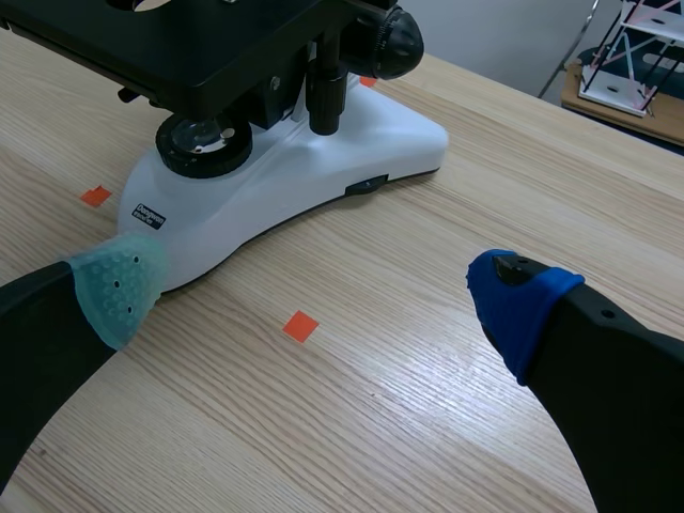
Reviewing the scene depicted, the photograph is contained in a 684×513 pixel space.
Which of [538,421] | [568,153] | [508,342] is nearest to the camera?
[508,342]

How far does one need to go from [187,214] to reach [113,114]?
0.21 metres

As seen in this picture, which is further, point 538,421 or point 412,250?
point 412,250

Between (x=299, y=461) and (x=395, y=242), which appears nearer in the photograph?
(x=299, y=461)

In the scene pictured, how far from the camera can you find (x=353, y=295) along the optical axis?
0.32m

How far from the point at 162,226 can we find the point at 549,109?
43.2 centimetres

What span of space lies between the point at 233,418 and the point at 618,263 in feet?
1.10

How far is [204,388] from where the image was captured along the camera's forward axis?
27.2cm

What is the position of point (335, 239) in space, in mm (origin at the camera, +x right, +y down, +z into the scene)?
(-11, -12, 348)

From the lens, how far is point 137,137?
39.4 centimetres

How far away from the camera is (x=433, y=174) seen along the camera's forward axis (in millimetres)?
399

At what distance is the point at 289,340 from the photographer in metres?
0.30

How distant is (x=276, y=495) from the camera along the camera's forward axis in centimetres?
24.2

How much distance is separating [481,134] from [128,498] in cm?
42.8

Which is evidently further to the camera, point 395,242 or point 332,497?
point 395,242

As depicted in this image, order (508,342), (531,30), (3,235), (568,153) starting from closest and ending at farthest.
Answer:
(508,342) → (3,235) → (568,153) → (531,30)

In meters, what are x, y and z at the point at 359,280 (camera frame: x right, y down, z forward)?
(0.008, 0.021, 0.328)

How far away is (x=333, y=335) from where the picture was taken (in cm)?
30.1

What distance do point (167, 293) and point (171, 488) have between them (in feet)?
0.43

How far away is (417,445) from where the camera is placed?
0.26 meters

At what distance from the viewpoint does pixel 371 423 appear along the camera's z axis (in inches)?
10.60

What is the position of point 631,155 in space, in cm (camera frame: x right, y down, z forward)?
(30.2, -10.6, 44.2)

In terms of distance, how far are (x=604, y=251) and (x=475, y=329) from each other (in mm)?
153
